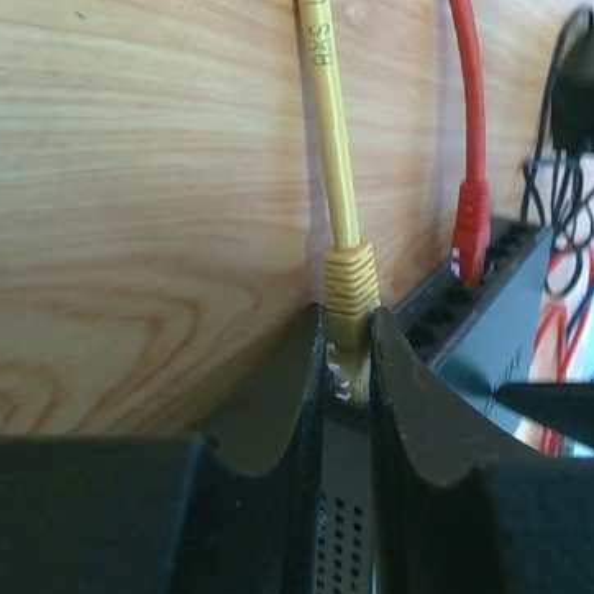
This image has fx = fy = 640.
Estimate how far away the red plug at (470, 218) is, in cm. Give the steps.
Physical span ~ 3.5 cm
Opposite edges: (470, 181), (470, 287)
Span in pixels = 287 - 181 = 106 px
Distance = focal length * physical span / span in pixels = 640 * 3.5 / 106 = 21.1 cm
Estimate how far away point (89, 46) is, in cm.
8.2
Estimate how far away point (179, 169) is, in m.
0.102
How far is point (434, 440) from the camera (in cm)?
7.8
